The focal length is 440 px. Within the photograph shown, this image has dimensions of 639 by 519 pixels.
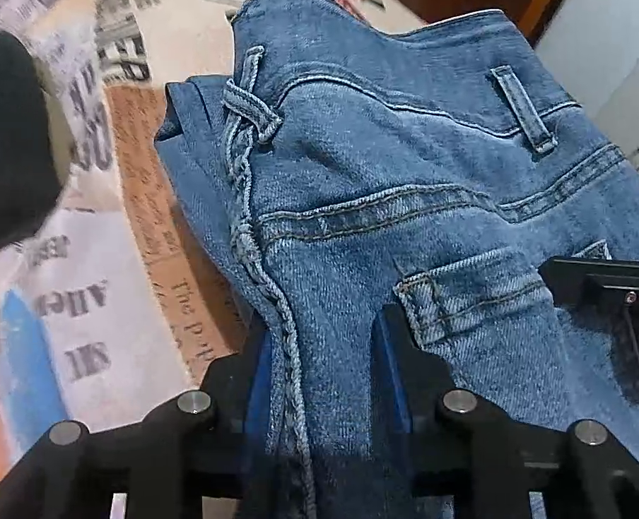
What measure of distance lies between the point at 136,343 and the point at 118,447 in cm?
13.5

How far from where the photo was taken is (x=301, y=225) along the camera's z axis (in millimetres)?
138

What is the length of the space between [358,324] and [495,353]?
0.149ft

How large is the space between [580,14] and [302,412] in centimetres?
140.5

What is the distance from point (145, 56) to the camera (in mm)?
302

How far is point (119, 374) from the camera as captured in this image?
0.599ft

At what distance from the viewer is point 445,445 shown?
7.3 centimetres

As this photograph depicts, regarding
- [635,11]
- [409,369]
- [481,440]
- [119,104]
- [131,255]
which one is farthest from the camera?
[635,11]

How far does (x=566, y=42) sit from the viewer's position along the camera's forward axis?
42.20 inches

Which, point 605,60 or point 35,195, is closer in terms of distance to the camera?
point 35,195

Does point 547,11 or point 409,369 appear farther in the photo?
point 547,11

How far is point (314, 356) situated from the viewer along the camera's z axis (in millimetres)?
119

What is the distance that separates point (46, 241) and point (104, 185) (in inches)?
2.13

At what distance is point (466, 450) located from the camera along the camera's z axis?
0.230ft

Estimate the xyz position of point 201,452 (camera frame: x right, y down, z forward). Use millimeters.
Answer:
(-21, 36, 72)

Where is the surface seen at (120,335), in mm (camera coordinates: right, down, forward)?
(-96, 39, 194)

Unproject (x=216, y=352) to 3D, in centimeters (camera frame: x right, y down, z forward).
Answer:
(-5.0, 4.6, 20.3)

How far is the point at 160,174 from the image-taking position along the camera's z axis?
0.273 m

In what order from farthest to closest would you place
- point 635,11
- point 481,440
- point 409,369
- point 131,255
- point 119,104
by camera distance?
point 635,11, point 119,104, point 131,255, point 409,369, point 481,440

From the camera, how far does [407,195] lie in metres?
0.138

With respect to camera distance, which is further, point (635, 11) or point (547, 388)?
point (635, 11)

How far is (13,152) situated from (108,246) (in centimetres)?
10.7
